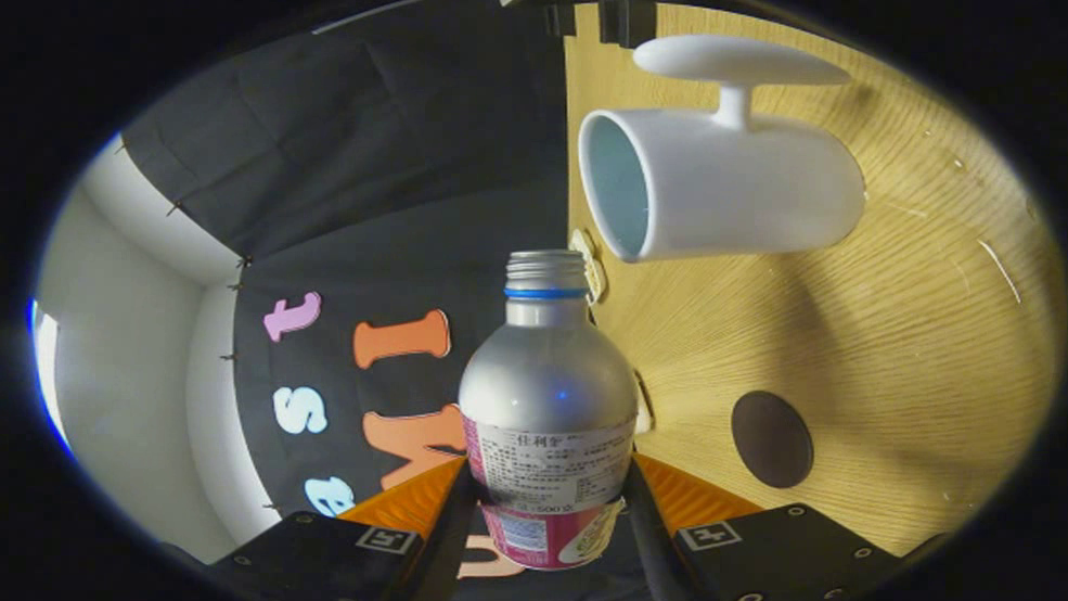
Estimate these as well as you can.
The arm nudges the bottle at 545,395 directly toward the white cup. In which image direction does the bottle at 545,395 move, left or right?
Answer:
right
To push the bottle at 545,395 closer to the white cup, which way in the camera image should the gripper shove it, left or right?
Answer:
right
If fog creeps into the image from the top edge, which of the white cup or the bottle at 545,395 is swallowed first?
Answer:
the white cup
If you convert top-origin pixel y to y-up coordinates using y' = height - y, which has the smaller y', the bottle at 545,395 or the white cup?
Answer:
the bottle
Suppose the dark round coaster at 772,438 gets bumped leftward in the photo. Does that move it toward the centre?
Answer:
yes
